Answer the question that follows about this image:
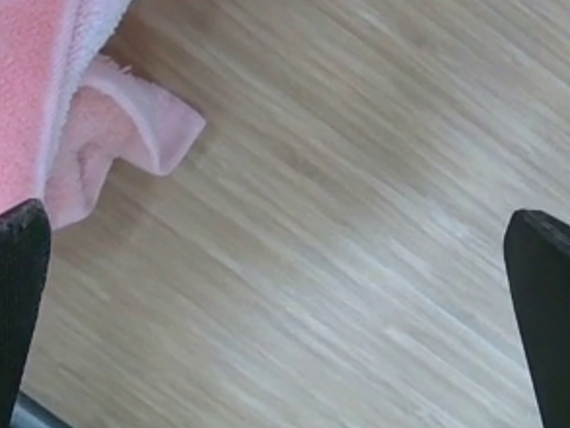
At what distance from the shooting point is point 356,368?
327 mm

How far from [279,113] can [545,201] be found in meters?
0.113

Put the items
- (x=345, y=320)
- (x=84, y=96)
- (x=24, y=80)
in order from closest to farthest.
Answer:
(x=24, y=80) → (x=84, y=96) → (x=345, y=320)

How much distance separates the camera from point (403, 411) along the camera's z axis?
0.329m

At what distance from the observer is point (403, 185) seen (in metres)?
0.309

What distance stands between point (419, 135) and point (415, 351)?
9.0cm

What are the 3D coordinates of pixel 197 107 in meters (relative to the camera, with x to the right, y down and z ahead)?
(-0.035, -0.043, 0.307)

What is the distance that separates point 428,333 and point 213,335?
0.295ft

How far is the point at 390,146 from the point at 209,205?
0.254 ft

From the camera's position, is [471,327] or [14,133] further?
[471,327]

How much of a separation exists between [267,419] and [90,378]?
78 millimetres

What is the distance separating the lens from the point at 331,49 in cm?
29.9

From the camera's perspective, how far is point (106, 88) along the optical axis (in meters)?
0.249

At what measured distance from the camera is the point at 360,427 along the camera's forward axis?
332 mm

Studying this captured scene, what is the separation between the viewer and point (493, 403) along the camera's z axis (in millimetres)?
326

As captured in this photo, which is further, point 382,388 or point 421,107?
point 382,388

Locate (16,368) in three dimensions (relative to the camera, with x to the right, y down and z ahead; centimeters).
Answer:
(-4.7, 2.7, 13.7)

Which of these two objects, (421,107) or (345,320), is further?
(345,320)

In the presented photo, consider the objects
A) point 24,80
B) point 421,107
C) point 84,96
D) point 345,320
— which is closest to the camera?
point 24,80

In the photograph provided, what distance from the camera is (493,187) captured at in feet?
1.004

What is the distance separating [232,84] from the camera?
305 millimetres

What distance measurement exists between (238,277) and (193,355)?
0.129 ft

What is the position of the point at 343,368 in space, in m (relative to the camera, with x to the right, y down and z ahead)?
(0.025, 0.064, 0.327)
